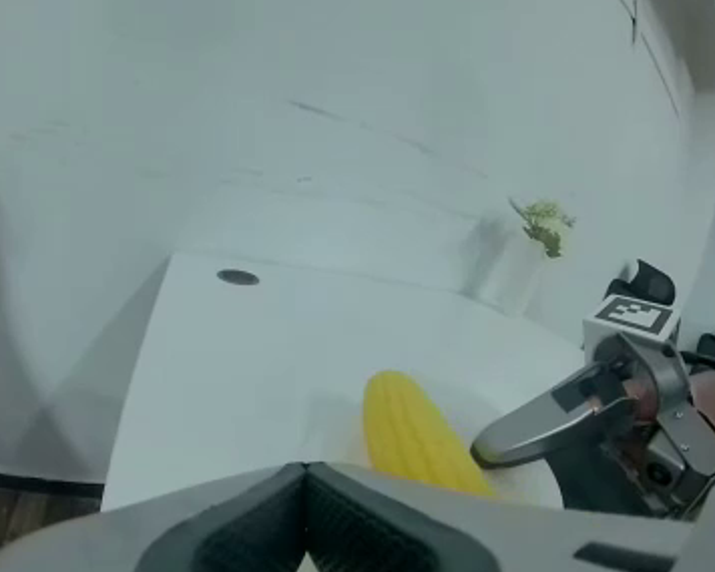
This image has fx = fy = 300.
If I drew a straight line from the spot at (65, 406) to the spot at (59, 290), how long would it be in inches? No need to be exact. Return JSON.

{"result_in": 12}

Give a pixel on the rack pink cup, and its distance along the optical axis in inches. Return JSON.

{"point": null, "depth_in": null}

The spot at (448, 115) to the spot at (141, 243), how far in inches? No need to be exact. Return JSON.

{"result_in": 28}

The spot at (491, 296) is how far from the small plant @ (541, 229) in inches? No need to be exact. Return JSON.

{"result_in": 10}

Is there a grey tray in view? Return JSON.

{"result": false}

